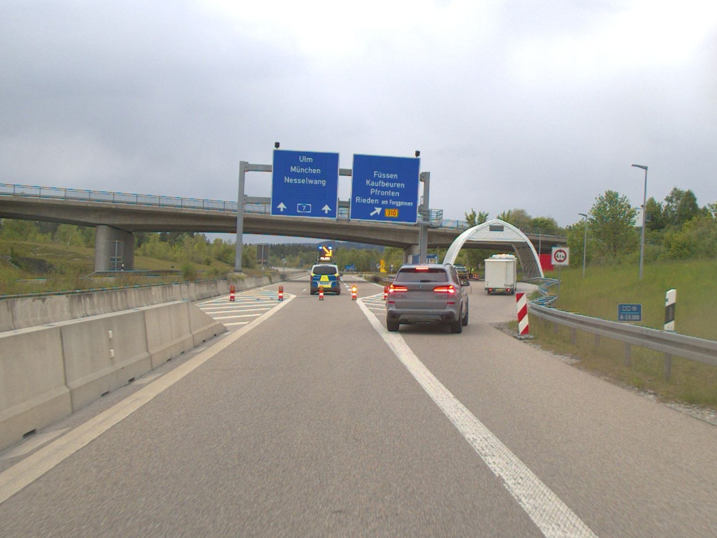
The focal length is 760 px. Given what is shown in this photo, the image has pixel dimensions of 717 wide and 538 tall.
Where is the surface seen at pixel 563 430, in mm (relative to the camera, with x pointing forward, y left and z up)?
(7419, -2029, -1523)

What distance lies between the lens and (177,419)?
313 inches

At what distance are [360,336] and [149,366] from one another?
7.88m

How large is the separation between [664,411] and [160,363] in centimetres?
748

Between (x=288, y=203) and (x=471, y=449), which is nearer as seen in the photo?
(x=471, y=449)

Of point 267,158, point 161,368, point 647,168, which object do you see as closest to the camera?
point 161,368

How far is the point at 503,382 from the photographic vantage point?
10.9 meters

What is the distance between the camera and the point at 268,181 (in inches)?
2354

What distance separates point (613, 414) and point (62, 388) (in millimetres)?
5874

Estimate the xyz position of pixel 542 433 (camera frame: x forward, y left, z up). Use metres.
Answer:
(7.28, -1.79, -1.51)

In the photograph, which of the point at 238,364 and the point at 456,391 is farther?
the point at 238,364

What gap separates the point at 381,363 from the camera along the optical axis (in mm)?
12979

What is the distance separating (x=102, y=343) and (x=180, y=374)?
2.17m

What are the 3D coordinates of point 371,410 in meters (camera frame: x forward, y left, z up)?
(8.46, -0.15, -1.51)

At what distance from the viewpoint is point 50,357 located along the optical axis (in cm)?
768

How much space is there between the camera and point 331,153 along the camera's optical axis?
60061 mm

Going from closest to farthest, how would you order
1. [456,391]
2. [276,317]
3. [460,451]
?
[460,451], [456,391], [276,317]

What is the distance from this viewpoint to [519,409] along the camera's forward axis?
8549 mm

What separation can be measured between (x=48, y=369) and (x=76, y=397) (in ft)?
2.27

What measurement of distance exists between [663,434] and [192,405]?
5.05 meters

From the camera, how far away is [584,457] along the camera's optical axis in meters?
6.33

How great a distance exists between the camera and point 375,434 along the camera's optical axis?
23.7 ft

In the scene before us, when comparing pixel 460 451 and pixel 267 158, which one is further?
pixel 267 158
